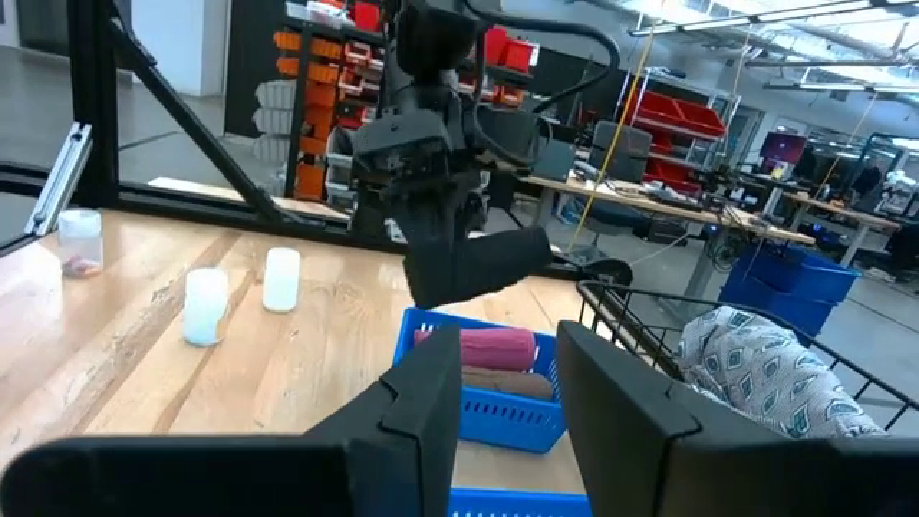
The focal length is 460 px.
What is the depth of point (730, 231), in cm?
275.3
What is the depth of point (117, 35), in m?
0.570
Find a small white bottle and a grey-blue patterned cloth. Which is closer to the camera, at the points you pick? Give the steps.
Small white bottle: at (282, 260), depth ≈ 47.6 cm
Grey-blue patterned cloth: at (744, 361), depth ≈ 37.4 cm
Compare the depths: 37.4 < 47.6
Closer to the camera: grey-blue patterned cloth
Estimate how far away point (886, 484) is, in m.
0.035
